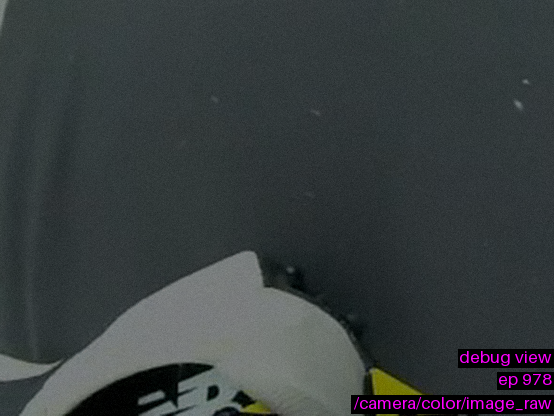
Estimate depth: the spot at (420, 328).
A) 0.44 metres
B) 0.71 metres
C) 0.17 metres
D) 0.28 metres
C

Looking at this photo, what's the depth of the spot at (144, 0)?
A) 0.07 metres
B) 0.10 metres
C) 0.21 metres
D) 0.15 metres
C

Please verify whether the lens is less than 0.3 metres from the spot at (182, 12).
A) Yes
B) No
A

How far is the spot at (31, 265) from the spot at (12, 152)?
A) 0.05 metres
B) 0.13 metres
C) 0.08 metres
C

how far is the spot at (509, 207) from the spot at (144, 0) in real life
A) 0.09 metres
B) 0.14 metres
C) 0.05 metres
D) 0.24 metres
D

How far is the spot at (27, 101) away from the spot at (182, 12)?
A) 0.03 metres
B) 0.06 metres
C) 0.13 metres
C

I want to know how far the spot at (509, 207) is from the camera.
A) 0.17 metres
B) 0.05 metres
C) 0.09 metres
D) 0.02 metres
A

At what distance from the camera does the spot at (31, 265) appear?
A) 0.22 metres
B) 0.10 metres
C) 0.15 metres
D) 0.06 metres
A

